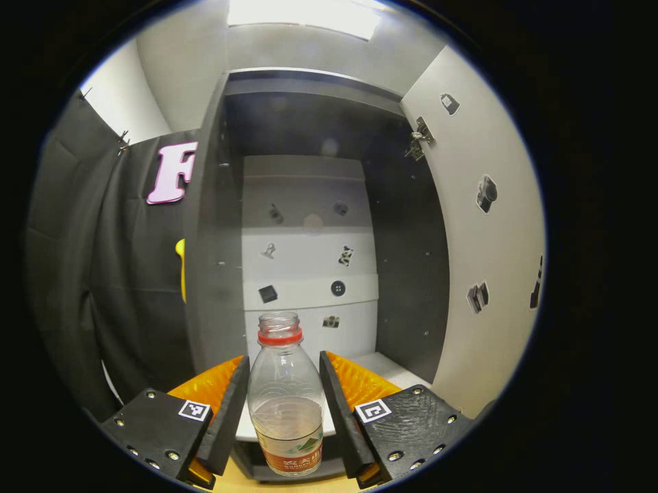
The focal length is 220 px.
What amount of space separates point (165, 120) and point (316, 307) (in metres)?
3.324

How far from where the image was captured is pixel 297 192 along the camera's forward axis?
582 millimetres

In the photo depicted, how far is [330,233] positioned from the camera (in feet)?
1.920

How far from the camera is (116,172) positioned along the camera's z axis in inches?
26.91

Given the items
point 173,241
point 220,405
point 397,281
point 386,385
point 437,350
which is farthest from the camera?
point 173,241

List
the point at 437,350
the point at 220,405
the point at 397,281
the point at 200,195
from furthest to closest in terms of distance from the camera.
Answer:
the point at 397,281, the point at 437,350, the point at 200,195, the point at 220,405

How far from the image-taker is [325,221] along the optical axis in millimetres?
589

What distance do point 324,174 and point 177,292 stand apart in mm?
672

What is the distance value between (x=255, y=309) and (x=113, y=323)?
0.678 meters

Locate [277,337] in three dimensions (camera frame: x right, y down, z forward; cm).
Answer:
(-2.8, 6.1, 11.5)

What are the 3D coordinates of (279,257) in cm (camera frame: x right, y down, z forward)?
(-12.1, 3.2, 53.1)

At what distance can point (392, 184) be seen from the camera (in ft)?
1.599

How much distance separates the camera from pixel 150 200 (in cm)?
68.3

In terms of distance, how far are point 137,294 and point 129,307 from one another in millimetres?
75

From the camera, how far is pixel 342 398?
0.080 m

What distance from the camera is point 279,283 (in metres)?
0.517

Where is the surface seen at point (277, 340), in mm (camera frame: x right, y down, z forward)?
(-27, 63, 114)

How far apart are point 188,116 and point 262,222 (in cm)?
289.5

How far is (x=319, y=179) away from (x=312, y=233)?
19.0 cm

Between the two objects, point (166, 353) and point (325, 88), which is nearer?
point (325, 88)

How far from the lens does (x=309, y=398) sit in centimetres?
10.1

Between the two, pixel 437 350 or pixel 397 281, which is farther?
pixel 397 281

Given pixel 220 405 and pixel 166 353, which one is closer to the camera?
pixel 220 405
